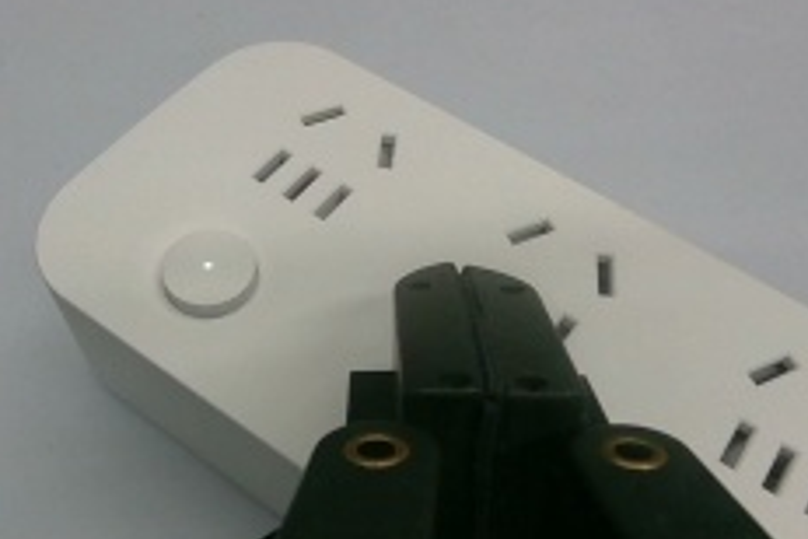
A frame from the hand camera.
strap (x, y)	Not in frame
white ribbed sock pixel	White ribbed sock not visible
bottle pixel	Can't see any bottle
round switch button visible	True
